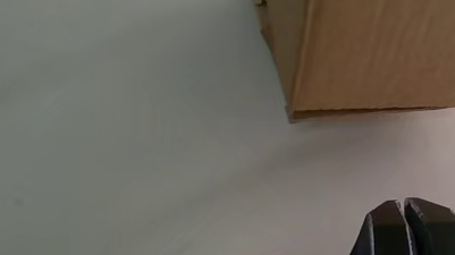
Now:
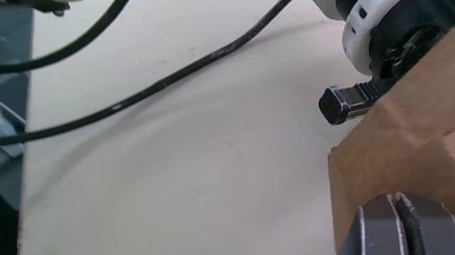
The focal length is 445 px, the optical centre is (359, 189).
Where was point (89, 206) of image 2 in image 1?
out of view
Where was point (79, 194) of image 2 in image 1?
out of view
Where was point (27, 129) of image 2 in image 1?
out of view
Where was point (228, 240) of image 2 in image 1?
[2, 30]
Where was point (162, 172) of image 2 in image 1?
out of view
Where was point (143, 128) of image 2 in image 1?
out of view
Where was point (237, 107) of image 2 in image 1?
out of view
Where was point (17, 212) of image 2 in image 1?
out of view
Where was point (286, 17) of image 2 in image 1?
out of view
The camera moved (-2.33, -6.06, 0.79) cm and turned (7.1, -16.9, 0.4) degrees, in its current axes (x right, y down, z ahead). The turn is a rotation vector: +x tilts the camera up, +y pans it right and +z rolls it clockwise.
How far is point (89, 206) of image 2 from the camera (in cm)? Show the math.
In image 1: out of view, so can't triangulate
Estimated depth: about 21.9 cm
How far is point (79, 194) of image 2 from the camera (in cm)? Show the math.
In image 1: out of view, so can't triangulate
Estimated depth: about 22.4 cm
